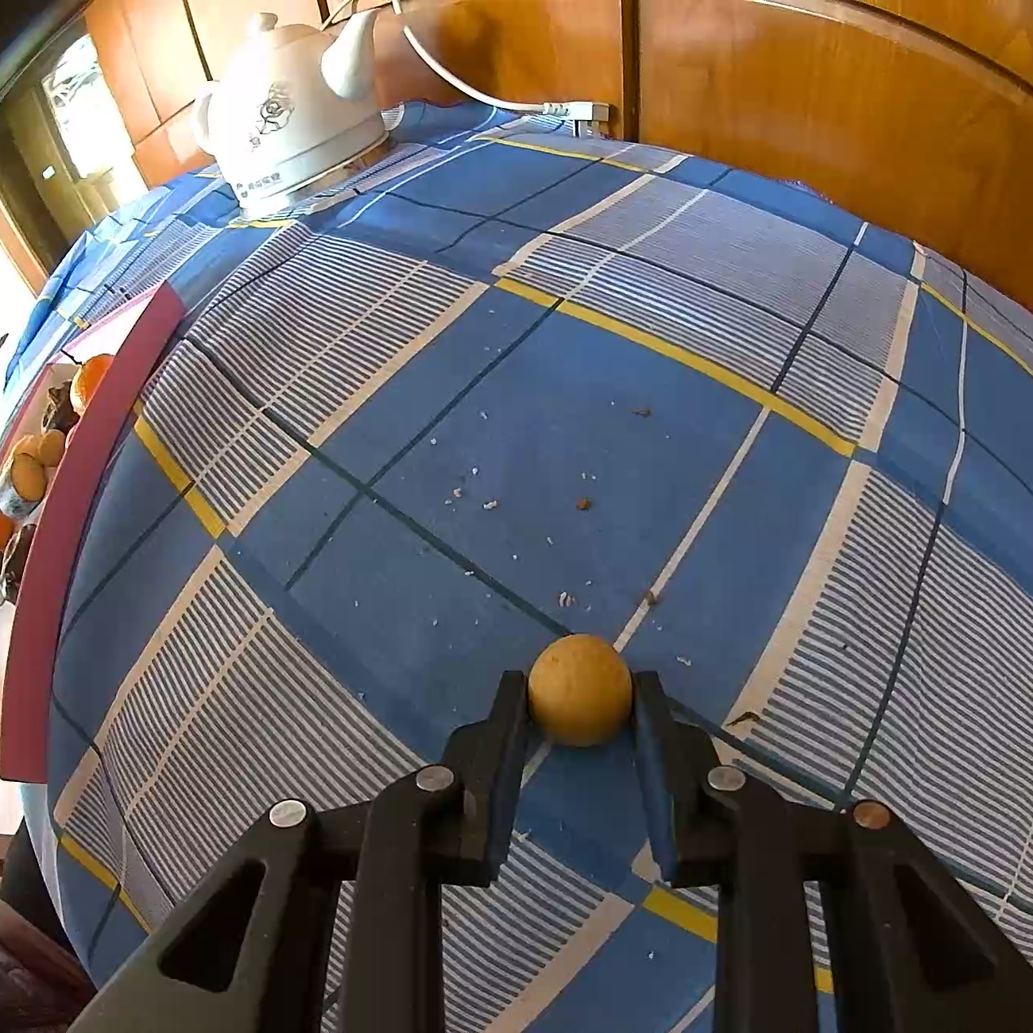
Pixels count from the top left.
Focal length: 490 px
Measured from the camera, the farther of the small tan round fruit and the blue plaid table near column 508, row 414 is the blue plaid table.
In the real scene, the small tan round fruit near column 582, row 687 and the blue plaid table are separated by 0.10 meters, point to point.
